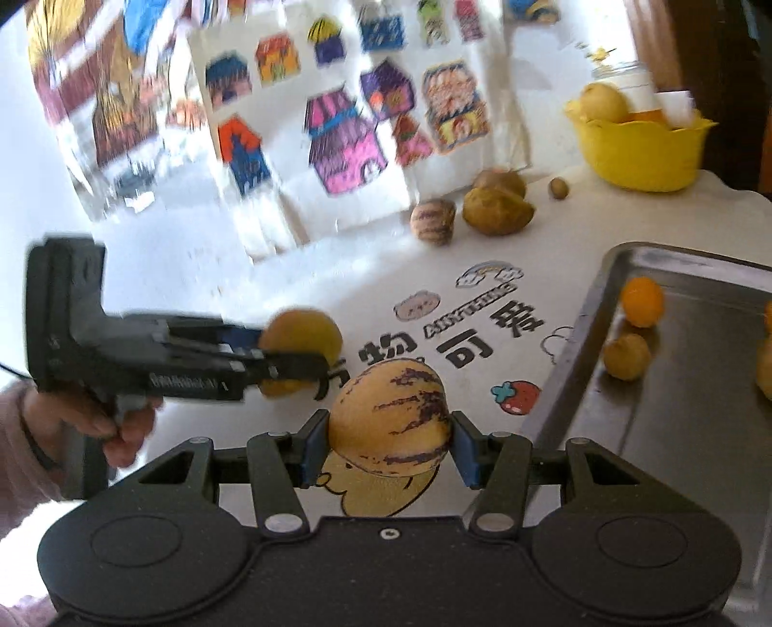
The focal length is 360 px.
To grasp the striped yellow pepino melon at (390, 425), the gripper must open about 43 millimeters.
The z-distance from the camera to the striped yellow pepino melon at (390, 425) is 116 millimeters.
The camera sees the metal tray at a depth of 150 millimeters.
